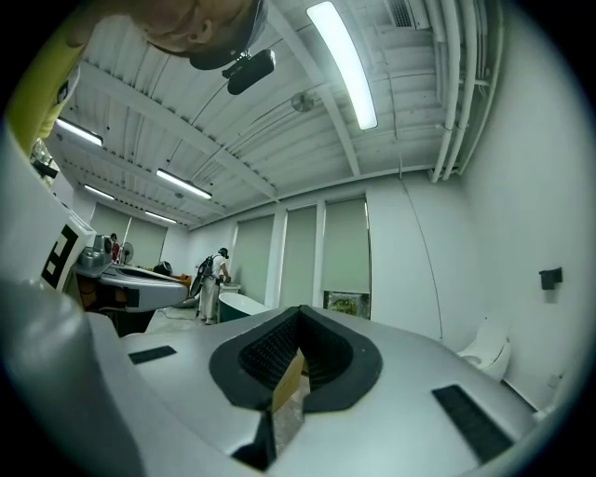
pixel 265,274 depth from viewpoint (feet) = 9
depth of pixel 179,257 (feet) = 15
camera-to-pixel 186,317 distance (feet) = 7
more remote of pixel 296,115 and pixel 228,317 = pixel 228,317
